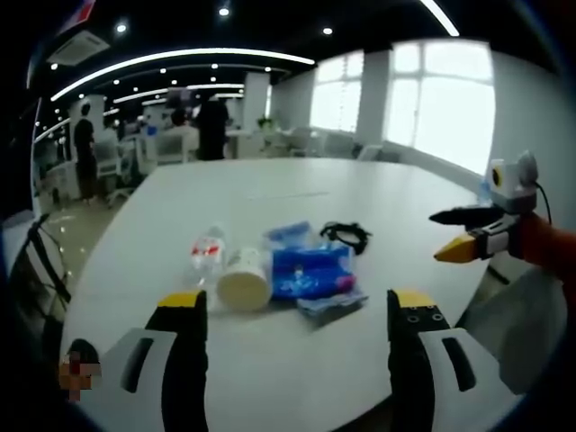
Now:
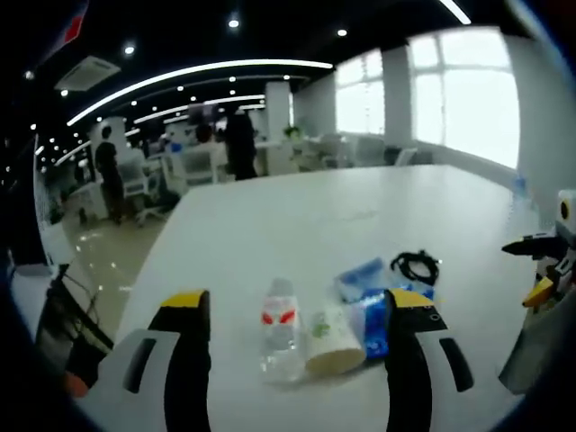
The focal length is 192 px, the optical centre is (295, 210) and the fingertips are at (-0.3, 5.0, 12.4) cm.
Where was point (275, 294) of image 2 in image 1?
[208, 235]
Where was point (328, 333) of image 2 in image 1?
[238, 262]
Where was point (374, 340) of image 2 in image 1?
[284, 282]
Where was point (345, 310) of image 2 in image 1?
[261, 254]
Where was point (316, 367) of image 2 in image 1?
[227, 294]
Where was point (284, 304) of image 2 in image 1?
[211, 242]
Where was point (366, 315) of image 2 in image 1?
[274, 256]
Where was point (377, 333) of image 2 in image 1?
[288, 276]
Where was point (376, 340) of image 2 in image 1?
[286, 283]
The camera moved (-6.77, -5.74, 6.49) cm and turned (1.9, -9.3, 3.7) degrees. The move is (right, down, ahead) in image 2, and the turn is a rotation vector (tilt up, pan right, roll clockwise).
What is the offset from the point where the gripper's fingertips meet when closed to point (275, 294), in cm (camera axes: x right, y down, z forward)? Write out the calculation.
Same point in image 1: (208, 235)
Lens distortion: too large to triangulate
Depth by eye ≈ 25.6 cm
Right of the camera ≈ -2.9 cm
Down from the camera ≈ 12.1 cm
From the fingertips = (right, down, depth) - fingertips = (-2.9, 12.1, 25.6) - (-0.3, 5.0, 12.4) = (-2.6, 7.1, 13.2) cm
Would the fingertips close on that exact spot? no
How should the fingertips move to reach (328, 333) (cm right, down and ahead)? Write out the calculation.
Same point in image 1: (238, 262)
Lens distortion: too large to triangulate
Depth by eye ≈ 17.9 cm
Right of the camera ≈ 3.7 cm
Down from the camera ≈ 13.6 cm
From the fingertips = (right, down, depth) - fingertips = (3.7, 13.6, 17.9) - (-0.3, 5.0, 12.4) = (4.0, 8.6, 5.5) cm
Would the fingertips close on that exact spot? no
